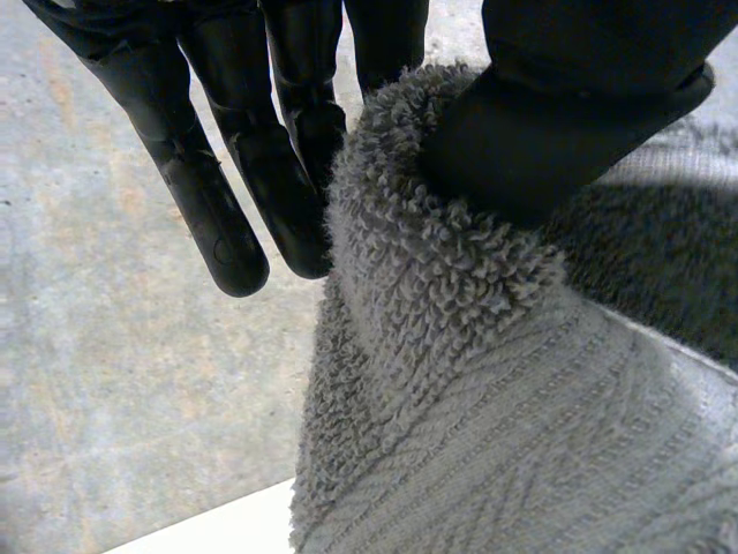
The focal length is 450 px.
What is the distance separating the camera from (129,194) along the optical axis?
0.598 metres

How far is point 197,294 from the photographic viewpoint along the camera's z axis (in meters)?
0.622

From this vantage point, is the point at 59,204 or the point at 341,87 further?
the point at 341,87

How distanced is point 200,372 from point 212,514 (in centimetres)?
19.3

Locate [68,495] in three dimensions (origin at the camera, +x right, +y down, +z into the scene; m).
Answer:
(-0.391, 0.279, 0.582)

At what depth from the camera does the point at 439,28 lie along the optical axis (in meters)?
0.706

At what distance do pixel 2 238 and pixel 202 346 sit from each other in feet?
0.908

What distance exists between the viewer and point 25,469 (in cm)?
56.9

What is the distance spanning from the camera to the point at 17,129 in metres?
0.564

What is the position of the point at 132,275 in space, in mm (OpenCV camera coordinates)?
(-317, -7, 600)

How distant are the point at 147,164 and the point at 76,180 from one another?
0.088 meters

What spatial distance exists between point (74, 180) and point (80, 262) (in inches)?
4.18

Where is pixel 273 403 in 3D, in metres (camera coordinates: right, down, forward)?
(-0.138, 0.176, 0.650)

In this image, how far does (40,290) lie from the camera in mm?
572

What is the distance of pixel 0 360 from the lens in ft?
1.841

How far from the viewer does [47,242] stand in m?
0.573

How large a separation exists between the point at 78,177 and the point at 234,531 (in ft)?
1.614

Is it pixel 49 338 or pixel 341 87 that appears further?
pixel 341 87

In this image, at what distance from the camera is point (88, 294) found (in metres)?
0.586

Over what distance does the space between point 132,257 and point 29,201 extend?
13.8 centimetres

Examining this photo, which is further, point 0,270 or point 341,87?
point 341,87
